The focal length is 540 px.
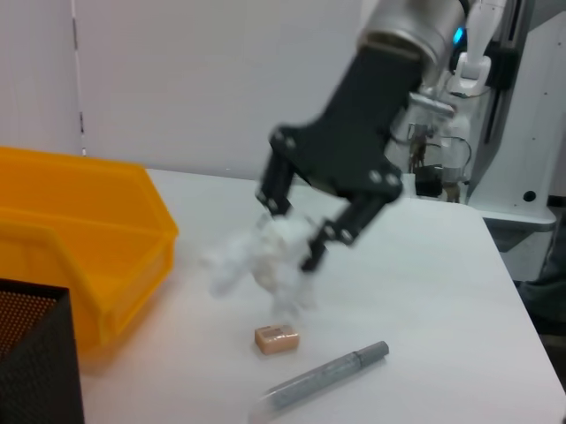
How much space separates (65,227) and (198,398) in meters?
0.22

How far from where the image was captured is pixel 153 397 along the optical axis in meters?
0.39

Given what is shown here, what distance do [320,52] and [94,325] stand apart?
1.680ft

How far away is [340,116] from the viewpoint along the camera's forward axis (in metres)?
0.36

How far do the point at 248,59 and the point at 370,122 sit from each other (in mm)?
454

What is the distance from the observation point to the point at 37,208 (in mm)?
514

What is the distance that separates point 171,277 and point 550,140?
176.7 centimetres

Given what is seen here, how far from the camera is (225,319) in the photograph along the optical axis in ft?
1.58

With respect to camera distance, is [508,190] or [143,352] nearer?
[143,352]

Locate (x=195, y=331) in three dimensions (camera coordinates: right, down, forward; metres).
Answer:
(-0.069, 0.101, 0.464)

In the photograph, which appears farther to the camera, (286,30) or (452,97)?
(452,97)

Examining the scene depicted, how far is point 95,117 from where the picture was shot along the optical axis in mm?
823

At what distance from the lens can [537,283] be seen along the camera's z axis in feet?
5.26

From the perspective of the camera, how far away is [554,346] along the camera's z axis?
1.60m

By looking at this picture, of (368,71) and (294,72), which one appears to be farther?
(294,72)

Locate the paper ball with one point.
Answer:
(257, 260)

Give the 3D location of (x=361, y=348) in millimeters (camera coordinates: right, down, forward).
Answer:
(72, 114, 458)

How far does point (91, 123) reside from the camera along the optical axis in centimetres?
82.7
